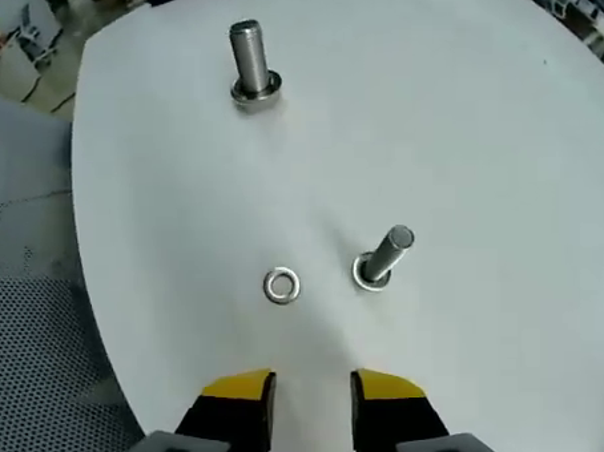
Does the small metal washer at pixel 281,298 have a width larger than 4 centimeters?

No.

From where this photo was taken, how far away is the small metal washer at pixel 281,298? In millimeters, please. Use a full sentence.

From the lens, the small metal washer at pixel 281,298 is about 146 millimeters away.

